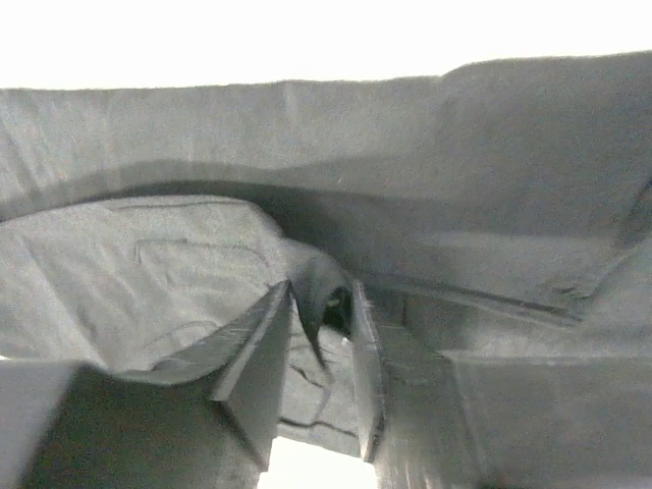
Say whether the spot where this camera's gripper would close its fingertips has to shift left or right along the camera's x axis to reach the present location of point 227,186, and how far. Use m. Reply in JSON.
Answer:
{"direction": "left", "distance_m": 0.048}

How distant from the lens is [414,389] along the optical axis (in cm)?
4.2

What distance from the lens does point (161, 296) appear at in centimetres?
26.1

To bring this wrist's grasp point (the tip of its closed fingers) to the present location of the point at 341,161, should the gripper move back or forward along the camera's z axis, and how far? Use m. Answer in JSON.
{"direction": "forward", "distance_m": 0.025}

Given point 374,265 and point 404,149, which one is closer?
point 404,149

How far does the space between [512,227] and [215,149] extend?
0.138 meters

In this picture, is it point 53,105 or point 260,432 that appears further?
point 53,105

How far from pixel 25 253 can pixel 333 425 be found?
0.252 m

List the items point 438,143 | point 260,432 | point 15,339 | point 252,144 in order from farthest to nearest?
point 15,339 > point 252,144 > point 438,143 > point 260,432

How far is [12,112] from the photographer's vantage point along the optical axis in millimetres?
218

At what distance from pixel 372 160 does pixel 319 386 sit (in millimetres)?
160

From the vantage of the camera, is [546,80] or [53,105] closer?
[546,80]

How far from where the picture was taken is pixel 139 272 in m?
0.255

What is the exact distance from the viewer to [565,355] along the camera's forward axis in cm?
18.9

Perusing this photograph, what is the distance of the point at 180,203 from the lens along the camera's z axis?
20.6 cm

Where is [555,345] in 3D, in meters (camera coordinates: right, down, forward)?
(0.105, 0.049, 0.188)

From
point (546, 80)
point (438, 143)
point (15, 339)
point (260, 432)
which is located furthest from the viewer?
point (15, 339)

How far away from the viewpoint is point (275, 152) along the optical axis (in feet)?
0.596

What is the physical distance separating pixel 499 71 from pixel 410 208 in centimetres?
6.3

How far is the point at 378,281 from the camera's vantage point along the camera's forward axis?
0.661ft

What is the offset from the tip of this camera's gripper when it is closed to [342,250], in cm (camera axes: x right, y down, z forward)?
(1.0, -1.5, 5.0)

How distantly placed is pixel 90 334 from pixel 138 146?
0.629ft

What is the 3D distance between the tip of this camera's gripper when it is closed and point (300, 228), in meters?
0.058

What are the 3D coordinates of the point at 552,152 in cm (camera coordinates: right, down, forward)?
(8.0, -3.3, 14.5)

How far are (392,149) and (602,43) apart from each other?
7.6cm

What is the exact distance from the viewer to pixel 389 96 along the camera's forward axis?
15.3 centimetres

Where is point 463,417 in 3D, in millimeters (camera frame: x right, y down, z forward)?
(10, 14, 31)
